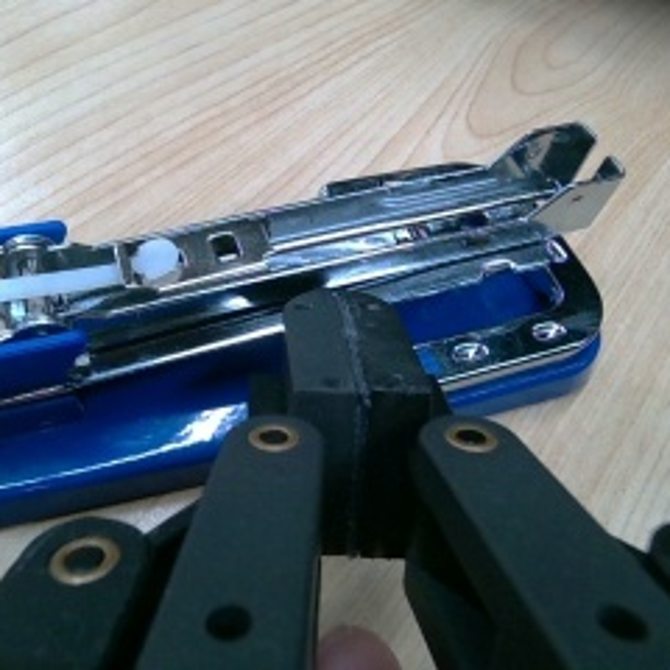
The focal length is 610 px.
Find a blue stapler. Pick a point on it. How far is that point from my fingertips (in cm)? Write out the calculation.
Where the fingertips would meet: at (327, 346), depth ≈ 11.2 cm
Blue stapler: at (71, 355), depth ≈ 9.1 cm
Forward = object depth - fingertip depth = 9.1 - 11.2 = -2.1 cm
Right of the fingertips ≈ -4.0 cm
Down from the fingertips ≈ 0.1 cm
Distance = √(forward² + right² + down²) = √((-2.1)² + (-4.0)² + 0.1²) = 4.5 cm
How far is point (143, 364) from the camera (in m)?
0.101
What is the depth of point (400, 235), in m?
0.111
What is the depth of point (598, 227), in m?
0.158
